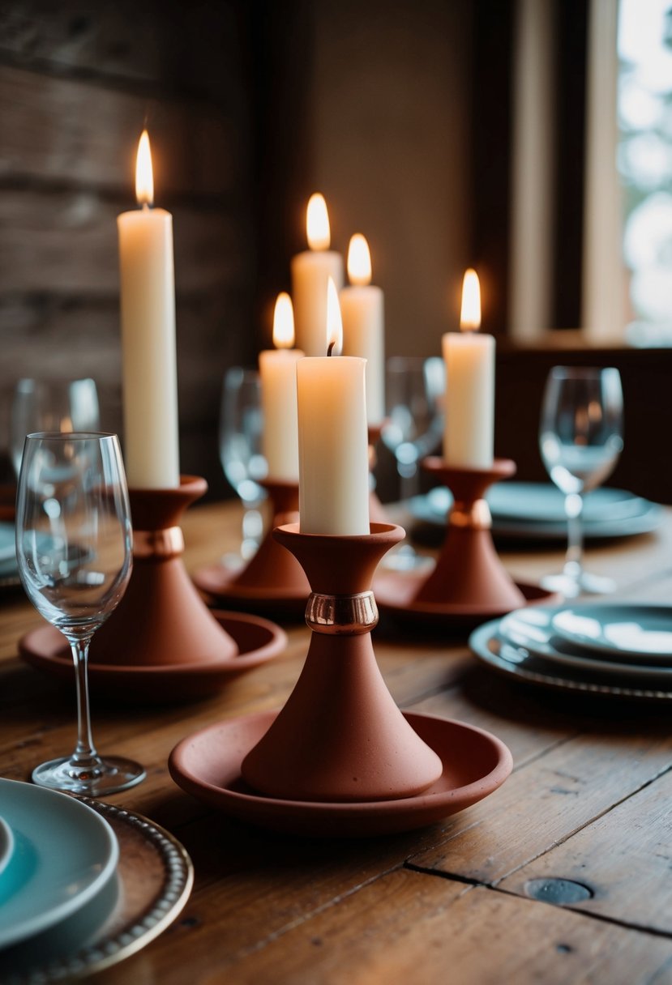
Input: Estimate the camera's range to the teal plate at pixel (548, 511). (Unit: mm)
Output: 1702
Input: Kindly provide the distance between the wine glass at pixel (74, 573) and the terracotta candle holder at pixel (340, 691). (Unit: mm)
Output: 159
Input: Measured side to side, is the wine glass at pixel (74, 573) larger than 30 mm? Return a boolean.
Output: True
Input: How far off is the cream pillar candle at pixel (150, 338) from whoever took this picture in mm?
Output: 1119
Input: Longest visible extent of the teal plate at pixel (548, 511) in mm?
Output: 257
